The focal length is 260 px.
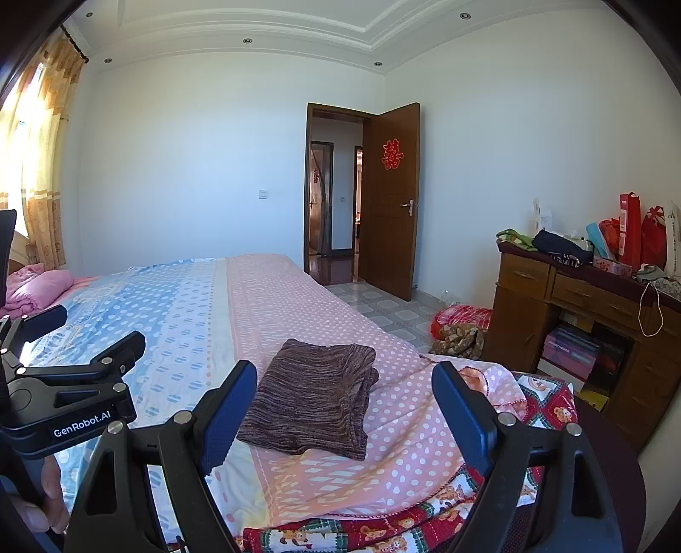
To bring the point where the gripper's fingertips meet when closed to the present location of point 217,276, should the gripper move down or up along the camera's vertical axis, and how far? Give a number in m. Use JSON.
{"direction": "up", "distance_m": 0.121}

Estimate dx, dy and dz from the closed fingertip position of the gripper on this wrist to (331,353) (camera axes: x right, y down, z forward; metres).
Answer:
(-0.023, 0.086, 0.392)

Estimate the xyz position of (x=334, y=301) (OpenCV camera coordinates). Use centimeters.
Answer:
(-2.9, 2.9, 93.5)

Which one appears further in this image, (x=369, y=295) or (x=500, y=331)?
(x=369, y=295)

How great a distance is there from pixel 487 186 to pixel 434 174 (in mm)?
630

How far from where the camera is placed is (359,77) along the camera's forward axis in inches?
93.94

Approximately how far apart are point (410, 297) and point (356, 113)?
221.5 centimetres

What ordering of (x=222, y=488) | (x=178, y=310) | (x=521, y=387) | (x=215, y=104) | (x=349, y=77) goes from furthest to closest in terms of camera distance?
(x=349, y=77) → (x=215, y=104) → (x=178, y=310) → (x=521, y=387) → (x=222, y=488)

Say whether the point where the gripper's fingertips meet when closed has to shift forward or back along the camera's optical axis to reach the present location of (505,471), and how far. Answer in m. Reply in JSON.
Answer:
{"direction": "back", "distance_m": 0.076}

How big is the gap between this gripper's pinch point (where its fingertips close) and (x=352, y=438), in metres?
0.241

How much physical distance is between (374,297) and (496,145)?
191.8cm

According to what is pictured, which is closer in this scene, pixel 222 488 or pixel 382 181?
pixel 222 488

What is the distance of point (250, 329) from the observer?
712 mm

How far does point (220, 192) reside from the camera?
2238 millimetres

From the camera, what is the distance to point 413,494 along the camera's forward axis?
253mm

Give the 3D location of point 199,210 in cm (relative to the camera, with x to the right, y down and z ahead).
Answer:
(-139.2, -80.7, 218.9)

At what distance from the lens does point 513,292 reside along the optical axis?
1143 mm

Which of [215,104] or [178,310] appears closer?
[178,310]

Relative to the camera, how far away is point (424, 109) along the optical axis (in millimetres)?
2087

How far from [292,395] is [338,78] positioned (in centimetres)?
328.7

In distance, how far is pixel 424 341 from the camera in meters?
1.877

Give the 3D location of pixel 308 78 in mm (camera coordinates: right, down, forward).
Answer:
(-381, -2387, 2179)

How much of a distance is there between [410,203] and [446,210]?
1.342ft

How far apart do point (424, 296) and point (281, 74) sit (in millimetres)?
2879

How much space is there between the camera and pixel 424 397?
1.429 ft

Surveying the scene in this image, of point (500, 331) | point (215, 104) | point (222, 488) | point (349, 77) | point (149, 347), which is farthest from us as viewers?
point (349, 77)

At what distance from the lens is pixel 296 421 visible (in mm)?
376
